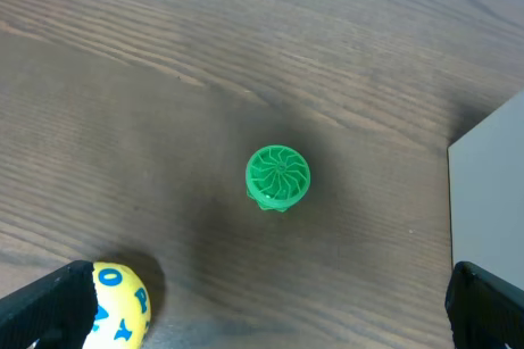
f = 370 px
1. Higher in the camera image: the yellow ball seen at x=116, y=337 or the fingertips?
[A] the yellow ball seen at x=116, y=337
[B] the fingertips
[B]
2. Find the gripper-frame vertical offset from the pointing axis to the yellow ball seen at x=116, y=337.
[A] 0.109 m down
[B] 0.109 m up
[A]
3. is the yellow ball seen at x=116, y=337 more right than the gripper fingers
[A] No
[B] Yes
[A]
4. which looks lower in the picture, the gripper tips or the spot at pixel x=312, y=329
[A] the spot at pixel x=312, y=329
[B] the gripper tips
[A]
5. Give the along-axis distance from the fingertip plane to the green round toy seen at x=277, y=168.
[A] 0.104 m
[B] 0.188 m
[B]
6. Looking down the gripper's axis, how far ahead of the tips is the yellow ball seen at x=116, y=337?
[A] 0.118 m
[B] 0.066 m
[B]
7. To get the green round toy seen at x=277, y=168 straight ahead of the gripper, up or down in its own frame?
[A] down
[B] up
[A]
